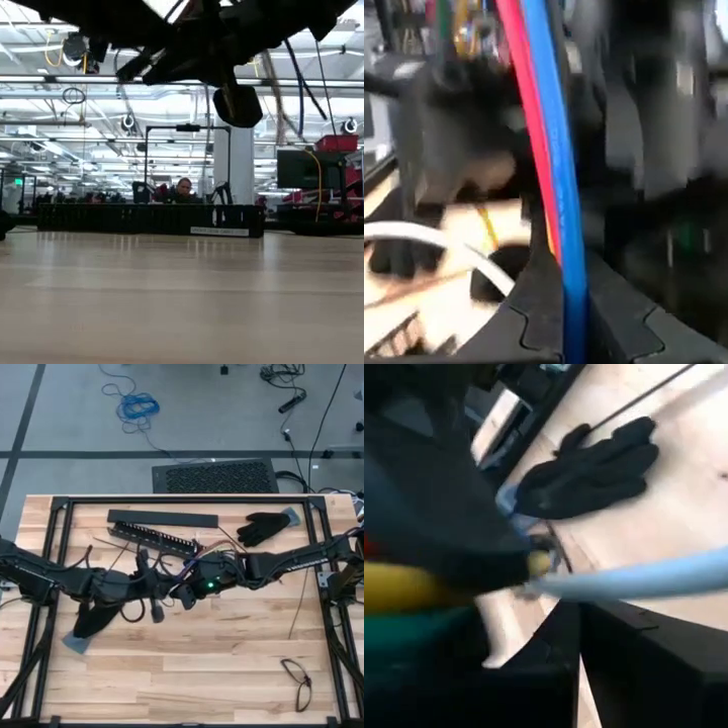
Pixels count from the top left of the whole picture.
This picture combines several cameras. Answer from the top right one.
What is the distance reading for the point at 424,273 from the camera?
0.43 m

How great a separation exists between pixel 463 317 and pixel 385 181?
31.1cm

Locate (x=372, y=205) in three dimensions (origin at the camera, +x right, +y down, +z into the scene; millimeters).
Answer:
(-232, 31, 556)

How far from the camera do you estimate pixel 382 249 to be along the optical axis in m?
0.45

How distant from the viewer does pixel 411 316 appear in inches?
15.01

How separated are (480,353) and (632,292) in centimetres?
3.3

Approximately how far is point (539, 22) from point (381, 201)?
534mm

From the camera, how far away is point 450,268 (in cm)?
43.5

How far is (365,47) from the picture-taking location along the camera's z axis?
1.53 m

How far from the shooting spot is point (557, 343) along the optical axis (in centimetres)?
6.0

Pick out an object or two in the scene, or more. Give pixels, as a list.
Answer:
- red cable [538,130]

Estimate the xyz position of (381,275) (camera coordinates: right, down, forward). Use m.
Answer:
(-0.172, 0.098, 0.430)

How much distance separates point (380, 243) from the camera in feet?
1.50

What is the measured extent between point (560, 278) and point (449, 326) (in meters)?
0.32

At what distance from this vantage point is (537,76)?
0.270 feet
